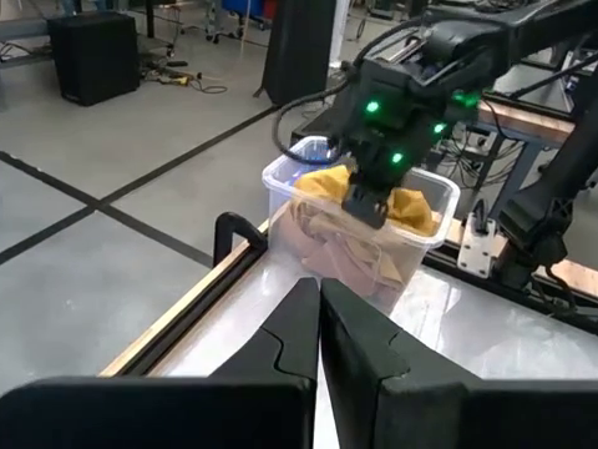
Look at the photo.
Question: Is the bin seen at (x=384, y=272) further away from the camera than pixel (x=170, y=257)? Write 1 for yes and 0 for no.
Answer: 0

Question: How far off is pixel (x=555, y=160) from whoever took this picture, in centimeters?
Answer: 56.2 centimeters

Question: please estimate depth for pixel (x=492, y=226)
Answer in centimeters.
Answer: 77.1 centimeters

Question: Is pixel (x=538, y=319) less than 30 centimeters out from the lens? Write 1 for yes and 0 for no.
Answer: 0

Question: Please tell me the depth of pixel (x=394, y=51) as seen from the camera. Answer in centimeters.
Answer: 41.1 centimeters

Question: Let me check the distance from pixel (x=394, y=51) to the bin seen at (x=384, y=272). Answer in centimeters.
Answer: 27.6 centimeters

